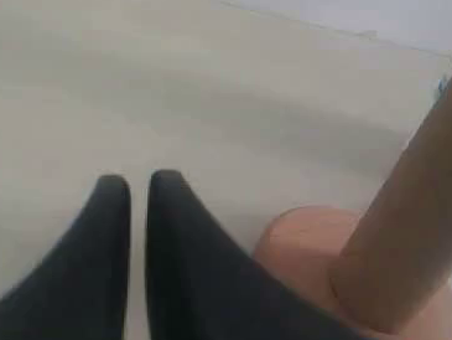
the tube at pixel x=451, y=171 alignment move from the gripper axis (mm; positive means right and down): 132, 56
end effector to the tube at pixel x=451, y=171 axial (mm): 132
